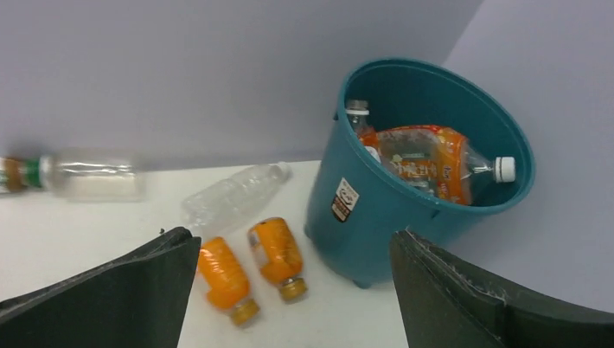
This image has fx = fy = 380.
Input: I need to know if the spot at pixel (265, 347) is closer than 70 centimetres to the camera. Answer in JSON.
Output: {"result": true}
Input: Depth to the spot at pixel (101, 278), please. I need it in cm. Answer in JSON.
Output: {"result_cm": 8.6}
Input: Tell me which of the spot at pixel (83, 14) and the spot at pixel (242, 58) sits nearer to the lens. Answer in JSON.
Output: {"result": "spot at pixel (83, 14)"}
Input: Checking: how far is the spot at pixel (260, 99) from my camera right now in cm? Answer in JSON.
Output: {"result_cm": 58.5}
